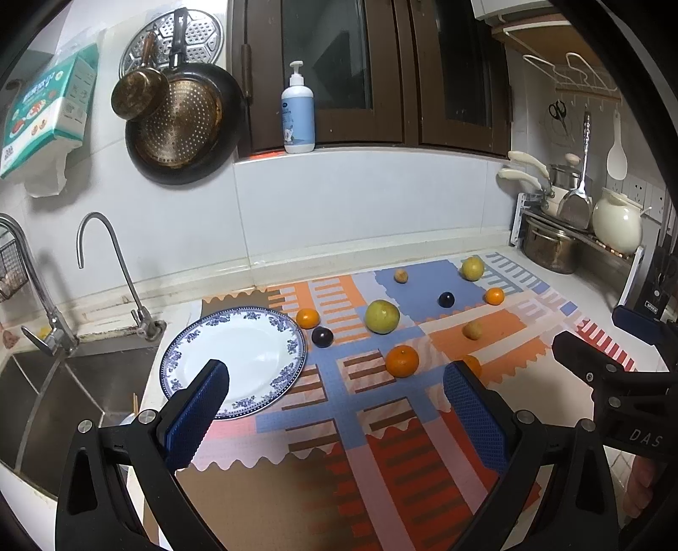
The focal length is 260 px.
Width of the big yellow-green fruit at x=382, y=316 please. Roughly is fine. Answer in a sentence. From the image, the width of the big yellow-green fruit at x=382, y=316 is estimated at 5 cm.
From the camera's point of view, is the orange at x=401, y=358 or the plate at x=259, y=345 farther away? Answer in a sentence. From the camera's viewpoint, the farther of the plate at x=259, y=345 and the orange at x=401, y=358 is the plate.
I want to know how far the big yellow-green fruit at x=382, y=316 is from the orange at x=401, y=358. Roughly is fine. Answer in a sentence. The 3D distance between the big yellow-green fruit at x=382, y=316 and the orange at x=401, y=358 comes to 8 cm.
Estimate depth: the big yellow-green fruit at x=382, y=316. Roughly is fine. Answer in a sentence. Seen from the camera, the big yellow-green fruit at x=382, y=316 lies at a depth of 36 cm.
